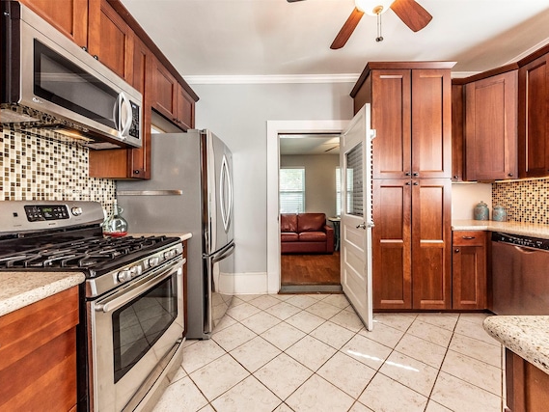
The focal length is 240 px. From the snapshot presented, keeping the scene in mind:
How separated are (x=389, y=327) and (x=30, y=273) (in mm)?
2387

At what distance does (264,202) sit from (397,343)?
1.85 metres

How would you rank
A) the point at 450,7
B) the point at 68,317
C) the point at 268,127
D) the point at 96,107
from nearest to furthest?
the point at 68,317, the point at 96,107, the point at 450,7, the point at 268,127

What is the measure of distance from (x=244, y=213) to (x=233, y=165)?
59cm

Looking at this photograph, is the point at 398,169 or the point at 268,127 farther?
the point at 268,127

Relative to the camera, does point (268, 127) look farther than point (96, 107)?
Yes

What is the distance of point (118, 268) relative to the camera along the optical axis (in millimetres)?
1013

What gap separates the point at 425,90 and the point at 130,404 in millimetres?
3084

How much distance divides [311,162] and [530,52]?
4.27m

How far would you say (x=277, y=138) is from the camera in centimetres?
292

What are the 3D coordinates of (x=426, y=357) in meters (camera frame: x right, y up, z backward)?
(1.06, -1.06, -1.72)

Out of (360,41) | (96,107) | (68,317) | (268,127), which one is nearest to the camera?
(68,317)

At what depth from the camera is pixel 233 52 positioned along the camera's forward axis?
2411 mm

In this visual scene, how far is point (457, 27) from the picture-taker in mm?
2124

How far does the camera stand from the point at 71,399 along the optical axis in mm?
850

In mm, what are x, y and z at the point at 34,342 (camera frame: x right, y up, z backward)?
(-708, -400, -707)

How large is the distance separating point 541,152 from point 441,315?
1674 mm

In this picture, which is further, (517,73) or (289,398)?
(517,73)

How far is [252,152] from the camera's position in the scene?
9.54 feet

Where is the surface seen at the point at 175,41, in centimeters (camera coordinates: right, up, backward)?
(-93, 153, -225)

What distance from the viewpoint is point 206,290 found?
1923 millimetres

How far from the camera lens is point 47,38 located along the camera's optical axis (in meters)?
1.02

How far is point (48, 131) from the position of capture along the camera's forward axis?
135 cm
